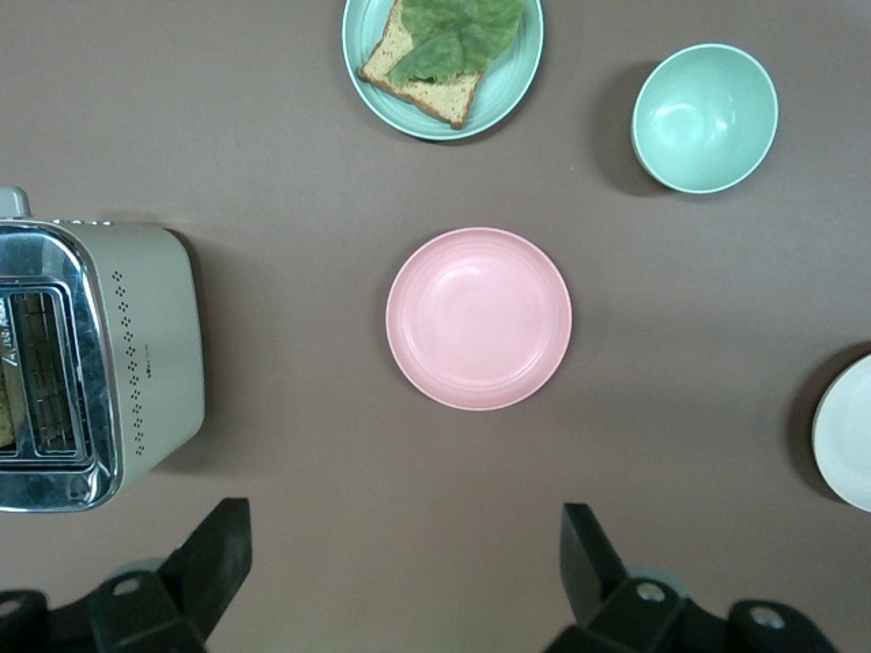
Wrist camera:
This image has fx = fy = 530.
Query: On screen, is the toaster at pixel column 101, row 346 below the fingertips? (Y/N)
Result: N
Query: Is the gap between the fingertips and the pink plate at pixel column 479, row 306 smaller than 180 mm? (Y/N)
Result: N
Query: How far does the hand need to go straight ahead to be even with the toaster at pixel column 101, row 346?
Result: 10.6 in
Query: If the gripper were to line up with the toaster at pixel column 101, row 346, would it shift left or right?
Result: left
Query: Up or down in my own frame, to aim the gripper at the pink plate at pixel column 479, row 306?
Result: up
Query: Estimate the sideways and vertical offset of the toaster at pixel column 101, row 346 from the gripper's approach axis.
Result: left 10.6 in; up 1.1 in
